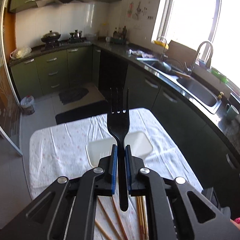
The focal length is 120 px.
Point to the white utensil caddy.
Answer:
(138, 143)

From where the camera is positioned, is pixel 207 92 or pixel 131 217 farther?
pixel 207 92

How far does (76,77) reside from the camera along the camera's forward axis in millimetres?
1706

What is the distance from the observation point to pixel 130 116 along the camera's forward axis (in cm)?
54.3

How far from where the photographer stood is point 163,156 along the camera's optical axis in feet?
1.344

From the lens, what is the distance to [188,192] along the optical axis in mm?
53

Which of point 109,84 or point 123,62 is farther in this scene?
point 109,84

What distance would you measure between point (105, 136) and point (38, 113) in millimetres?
1499

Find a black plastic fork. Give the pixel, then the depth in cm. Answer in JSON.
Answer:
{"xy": [119, 119], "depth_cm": 13.0}

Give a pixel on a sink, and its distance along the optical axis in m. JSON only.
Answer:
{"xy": [198, 89], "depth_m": 0.861}

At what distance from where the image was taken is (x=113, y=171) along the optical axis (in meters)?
0.082

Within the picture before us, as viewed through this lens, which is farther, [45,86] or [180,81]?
[45,86]

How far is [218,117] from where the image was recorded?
0.535 metres

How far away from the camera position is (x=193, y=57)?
0.850 meters

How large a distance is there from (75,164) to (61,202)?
33.9cm

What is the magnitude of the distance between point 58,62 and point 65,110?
28.49 inches

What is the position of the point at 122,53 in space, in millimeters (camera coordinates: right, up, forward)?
(26, 721, 1090)

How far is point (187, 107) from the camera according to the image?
0.623 meters

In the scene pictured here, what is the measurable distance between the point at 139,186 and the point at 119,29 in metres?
2.086

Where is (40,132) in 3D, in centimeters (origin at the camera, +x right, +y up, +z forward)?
(-34.0, -5.4, 40.6)
